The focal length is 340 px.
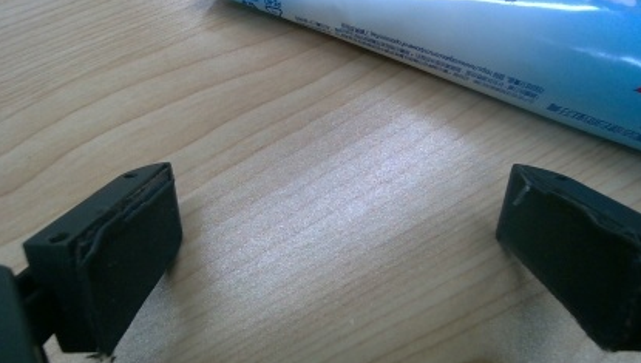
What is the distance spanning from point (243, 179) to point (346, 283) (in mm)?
44

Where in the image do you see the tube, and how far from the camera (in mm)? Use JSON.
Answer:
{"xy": [485, 50], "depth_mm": 99}

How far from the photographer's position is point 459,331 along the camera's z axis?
0.090 m

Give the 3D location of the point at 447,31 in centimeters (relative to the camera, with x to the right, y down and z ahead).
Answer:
(3.8, -4.5, 10.1)

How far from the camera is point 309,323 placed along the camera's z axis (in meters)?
0.090

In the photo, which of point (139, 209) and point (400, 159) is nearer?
point (139, 209)

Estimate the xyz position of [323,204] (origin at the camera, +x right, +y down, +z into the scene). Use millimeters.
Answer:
(1, 7, 103)

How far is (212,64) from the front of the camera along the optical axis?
0.122 meters

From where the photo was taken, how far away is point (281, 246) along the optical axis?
0.097 m

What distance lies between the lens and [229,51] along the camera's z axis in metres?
0.125

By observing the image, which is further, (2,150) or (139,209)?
(2,150)

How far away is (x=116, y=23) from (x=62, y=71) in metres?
0.027

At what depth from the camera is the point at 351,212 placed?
0.102 meters

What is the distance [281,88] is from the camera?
0.119m

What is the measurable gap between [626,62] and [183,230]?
0.427ft

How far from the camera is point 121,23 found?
0.129 metres

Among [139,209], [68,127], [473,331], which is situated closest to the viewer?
[139,209]
